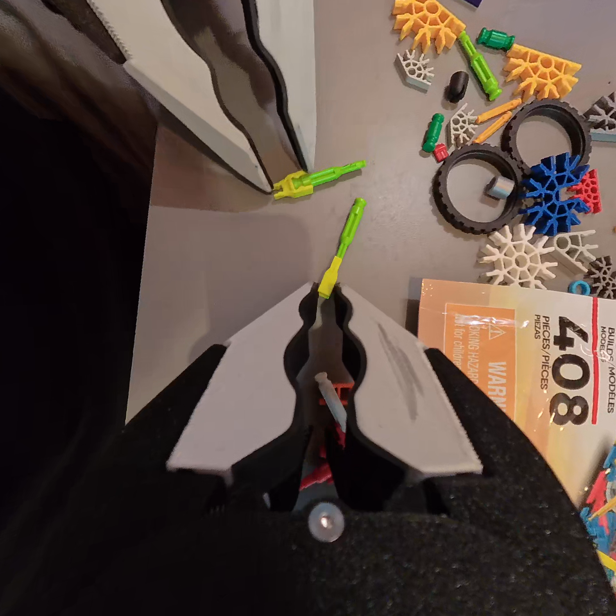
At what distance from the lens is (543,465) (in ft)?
0.196

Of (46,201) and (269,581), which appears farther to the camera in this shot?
(46,201)

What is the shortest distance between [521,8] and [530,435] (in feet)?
0.721

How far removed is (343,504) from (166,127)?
19.9 centimetres

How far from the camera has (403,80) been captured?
0.537 ft

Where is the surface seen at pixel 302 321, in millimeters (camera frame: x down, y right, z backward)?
(5, -1, -107)

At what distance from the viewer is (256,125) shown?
6.36 inches

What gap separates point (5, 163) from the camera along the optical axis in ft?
0.509

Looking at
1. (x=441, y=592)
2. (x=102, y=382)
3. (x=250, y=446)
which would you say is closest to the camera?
(x=441, y=592)

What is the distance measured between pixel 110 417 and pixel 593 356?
23.0 centimetres

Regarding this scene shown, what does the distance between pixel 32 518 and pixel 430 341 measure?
7.55 inches

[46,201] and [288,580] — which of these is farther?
[46,201]

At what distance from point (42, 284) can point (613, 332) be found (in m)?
0.264

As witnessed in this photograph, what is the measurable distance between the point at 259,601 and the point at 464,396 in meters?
0.060

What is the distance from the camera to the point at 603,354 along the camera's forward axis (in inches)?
5.36

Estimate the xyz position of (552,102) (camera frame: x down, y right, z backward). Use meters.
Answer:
(-0.103, 0.124, -0.155)

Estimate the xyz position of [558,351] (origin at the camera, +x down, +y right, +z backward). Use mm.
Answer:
(20, 114, -134)

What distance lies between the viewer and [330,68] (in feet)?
0.539

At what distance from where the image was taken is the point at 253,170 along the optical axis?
142 mm

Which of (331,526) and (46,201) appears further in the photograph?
(46,201)

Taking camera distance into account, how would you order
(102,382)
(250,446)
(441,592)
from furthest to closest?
(102,382) → (250,446) → (441,592)

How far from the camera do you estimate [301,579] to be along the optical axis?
0.143ft

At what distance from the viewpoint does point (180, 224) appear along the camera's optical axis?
6.20 inches
